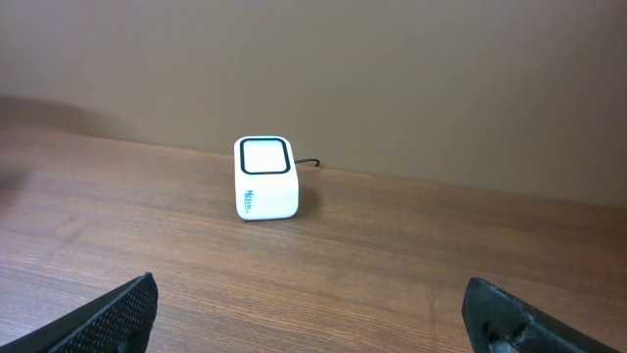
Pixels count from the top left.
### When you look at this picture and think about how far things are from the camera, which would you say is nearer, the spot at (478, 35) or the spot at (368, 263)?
The spot at (368, 263).

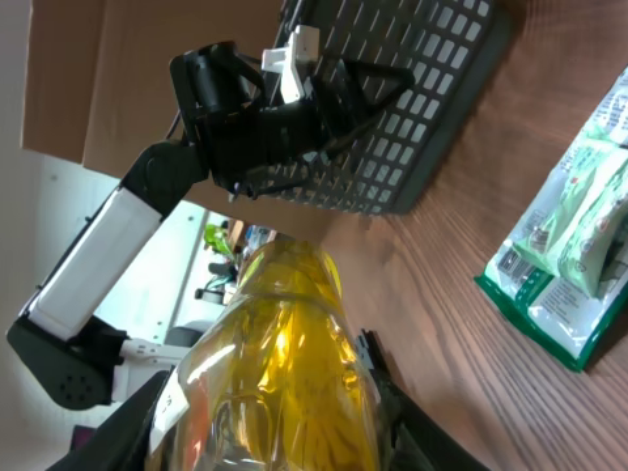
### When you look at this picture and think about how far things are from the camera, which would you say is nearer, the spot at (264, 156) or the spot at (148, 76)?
The spot at (264, 156).

